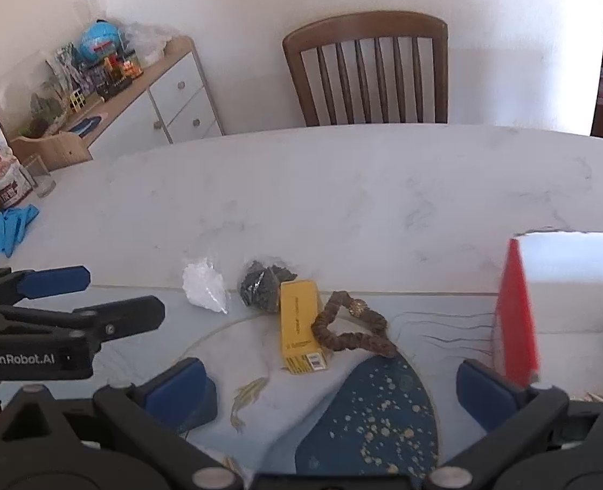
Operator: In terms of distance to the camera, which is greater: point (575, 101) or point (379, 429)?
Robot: point (575, 101)
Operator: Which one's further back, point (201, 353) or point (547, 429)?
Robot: point (201, 353)
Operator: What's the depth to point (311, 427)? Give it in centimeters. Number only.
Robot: 28
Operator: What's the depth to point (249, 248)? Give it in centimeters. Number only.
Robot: 43
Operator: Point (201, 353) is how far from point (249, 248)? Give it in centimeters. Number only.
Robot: 13
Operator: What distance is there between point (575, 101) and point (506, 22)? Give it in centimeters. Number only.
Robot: 36
